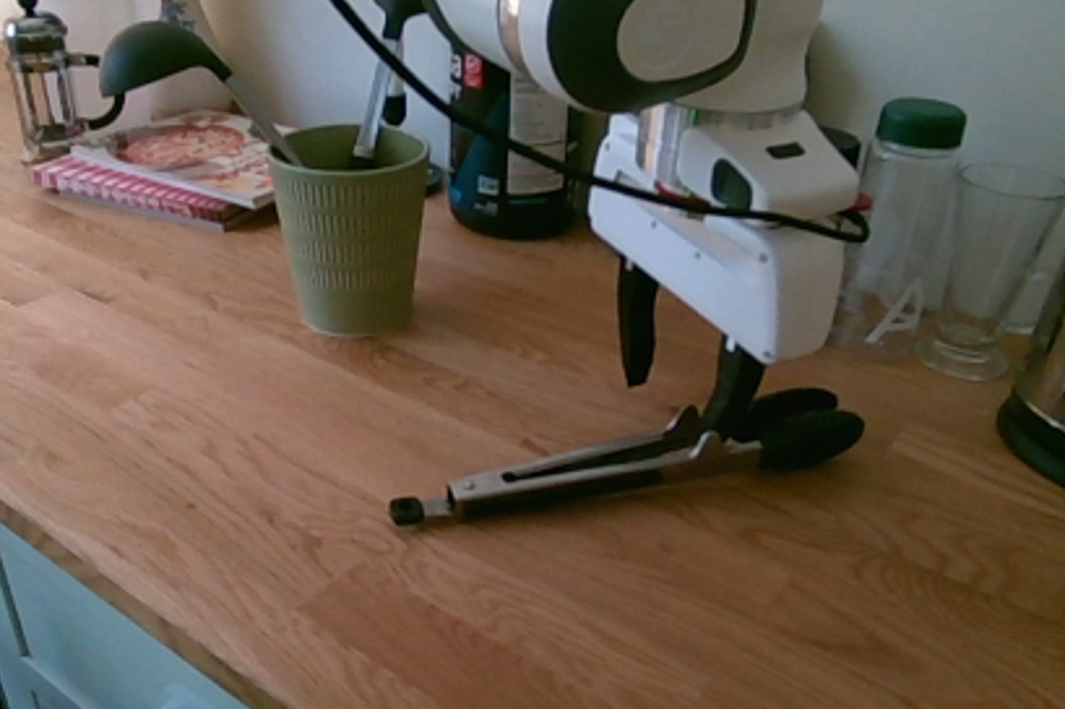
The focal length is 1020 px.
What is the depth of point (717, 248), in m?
0.575
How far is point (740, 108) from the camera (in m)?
0.526
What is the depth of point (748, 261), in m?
0.552
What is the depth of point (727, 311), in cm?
57.4
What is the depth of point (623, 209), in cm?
65.2
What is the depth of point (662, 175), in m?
0.563
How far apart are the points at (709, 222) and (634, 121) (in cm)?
11.0
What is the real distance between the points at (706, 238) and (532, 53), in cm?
16.3
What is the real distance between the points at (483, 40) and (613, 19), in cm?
9.4
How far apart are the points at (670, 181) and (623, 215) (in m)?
0.094
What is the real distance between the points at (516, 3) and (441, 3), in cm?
8.0
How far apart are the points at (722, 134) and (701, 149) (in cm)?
1.3
